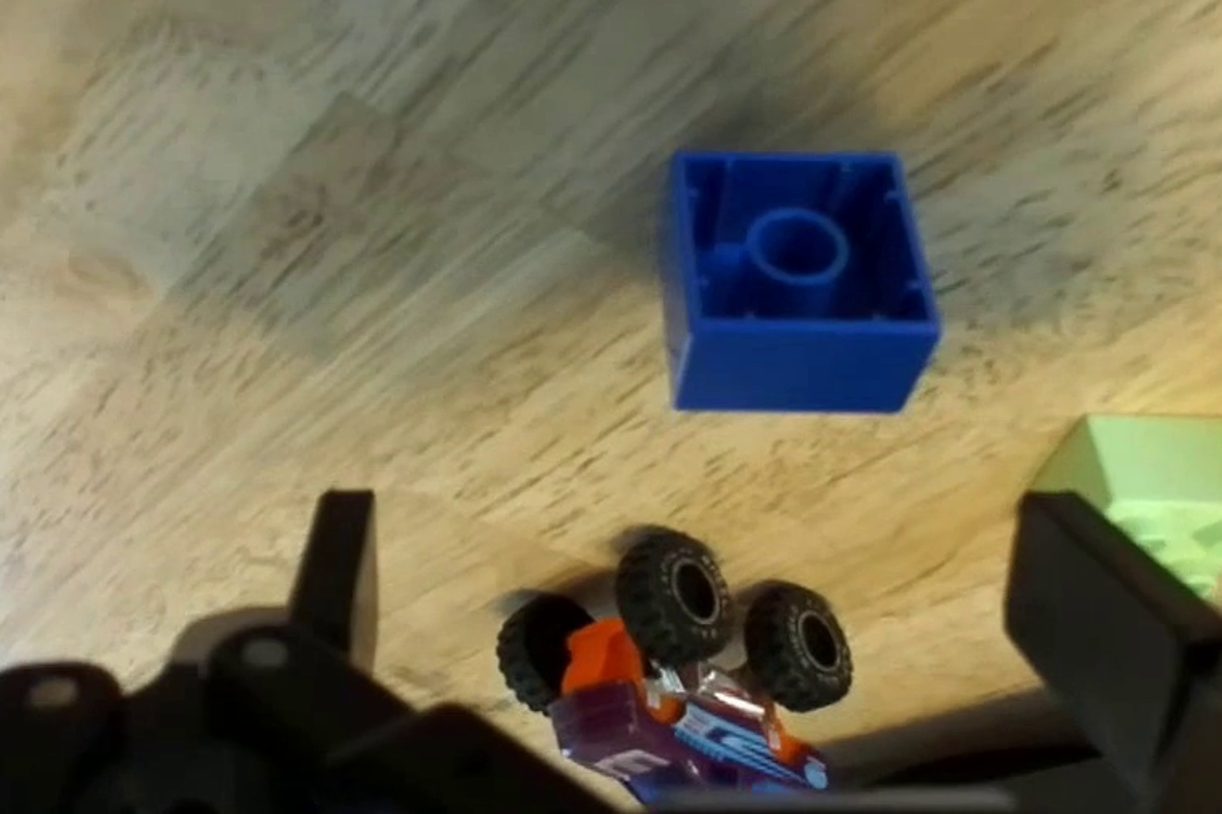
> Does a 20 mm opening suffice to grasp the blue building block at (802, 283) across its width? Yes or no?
no
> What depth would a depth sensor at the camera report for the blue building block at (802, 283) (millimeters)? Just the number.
152
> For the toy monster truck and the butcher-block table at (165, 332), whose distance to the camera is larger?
toy monster truck
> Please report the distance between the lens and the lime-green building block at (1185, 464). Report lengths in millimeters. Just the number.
213
